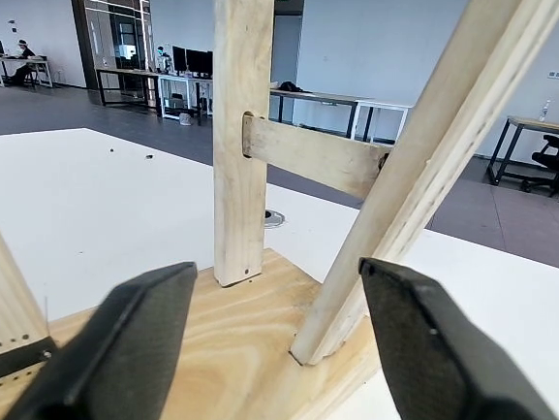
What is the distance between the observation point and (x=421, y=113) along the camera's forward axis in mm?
119

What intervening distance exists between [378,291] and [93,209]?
0.410 metres

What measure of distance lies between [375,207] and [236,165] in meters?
0.108

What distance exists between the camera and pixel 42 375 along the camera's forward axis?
2.01 inches

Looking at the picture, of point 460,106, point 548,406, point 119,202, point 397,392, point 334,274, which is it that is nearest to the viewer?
point 548,406

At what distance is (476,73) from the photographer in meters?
0.106

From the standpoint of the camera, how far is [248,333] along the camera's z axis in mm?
190

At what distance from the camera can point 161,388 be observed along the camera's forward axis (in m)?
0.073

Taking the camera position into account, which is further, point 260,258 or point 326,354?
point 260,258

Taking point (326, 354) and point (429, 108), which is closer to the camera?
point (429, 108)

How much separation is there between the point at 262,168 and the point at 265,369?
13.4cm

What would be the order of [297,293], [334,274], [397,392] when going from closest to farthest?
1. [397,392]
2. [334,274]
3. [297,293]

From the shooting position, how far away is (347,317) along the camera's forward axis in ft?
0.505

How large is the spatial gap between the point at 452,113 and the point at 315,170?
7.4 centimetres

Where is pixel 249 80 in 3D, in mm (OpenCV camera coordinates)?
(-19, -82, 195)

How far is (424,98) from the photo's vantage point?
119 mm

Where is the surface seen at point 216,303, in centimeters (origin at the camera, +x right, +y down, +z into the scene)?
(-4.7, 7.0, 21.7)

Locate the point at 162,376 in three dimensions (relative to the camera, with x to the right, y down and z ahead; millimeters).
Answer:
(-30, 43, 74)

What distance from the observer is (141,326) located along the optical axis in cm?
6.6

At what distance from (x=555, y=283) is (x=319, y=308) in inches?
12.77

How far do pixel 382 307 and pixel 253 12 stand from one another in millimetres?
179

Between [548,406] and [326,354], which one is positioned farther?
[326,354]

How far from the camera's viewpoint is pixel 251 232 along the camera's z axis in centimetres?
23.1
